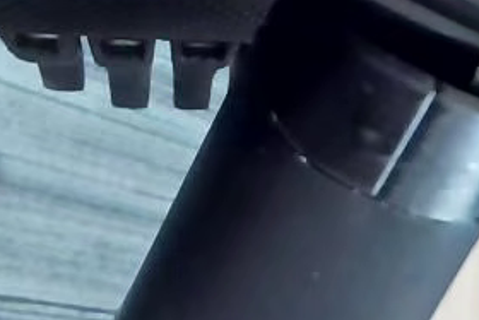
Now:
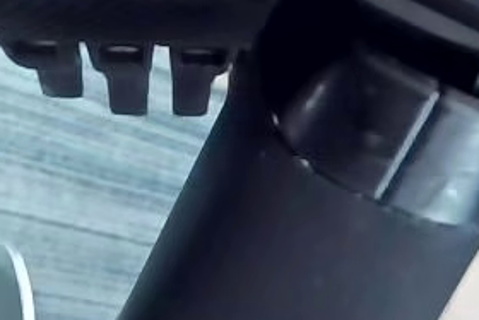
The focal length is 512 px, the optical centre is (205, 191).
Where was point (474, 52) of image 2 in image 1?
on the gripper
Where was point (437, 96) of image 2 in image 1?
on the gripper
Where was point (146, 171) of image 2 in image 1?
hidden
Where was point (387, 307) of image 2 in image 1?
on the gripper
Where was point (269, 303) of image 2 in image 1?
on the gripper
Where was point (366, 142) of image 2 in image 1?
on the gripper
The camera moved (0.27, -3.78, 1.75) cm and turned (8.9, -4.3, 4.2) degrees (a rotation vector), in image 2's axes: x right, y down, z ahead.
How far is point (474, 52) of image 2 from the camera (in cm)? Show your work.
Match in image 1: it moves with the camera, so can't triangulate
Depth: about 4.8 cm
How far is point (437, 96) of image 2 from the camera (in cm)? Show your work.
Match in image 1: it moves with the camera, so can't triangulate
Depth: about 4.2 cm
